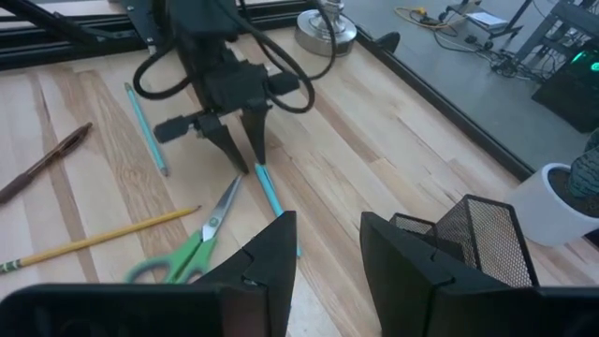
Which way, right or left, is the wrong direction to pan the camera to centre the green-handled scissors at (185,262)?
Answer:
Right
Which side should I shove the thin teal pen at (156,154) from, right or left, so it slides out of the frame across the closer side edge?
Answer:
Right
